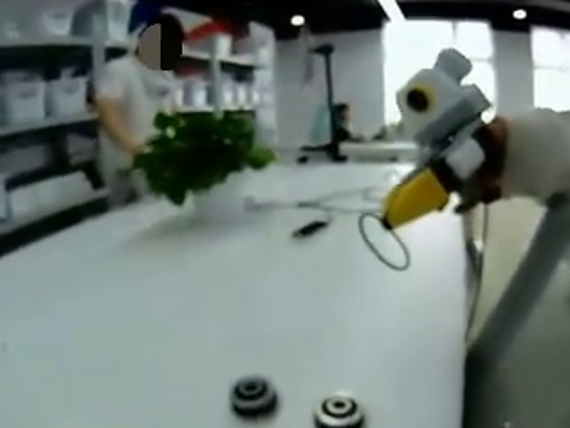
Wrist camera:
Can you see whether the spot at pixel [206, 93] or the spot at pixel [244, 98] is farther from the camera?
spot at pixel [244, 98]

How far does the camera sit from the spot at pixel [195, 44]? Use m. Leave out the unit.
3.63

What's the range from the camera to the spot at pixel [399, 316]? Use m. Leave out the unit.
0.45

How far into the scene is the spot at pixel [379, 414], counting from the camera? Use m. Leave out the unit.
0.29

hey which is further back, the spot at pixel [15, 327] or the spot at pixel [53, 163]
spot at pixel [53, 163]

Distance between the spot at pixel [399, 316] and the spot at pixel [244, 98] please
Use m. Leave out the unit.
4.28

Find the real distance, not the image one, between the spot at pixel [15, 327] and the spot at pixel [195, 44]. Use m. Leave out the unit.
3.72

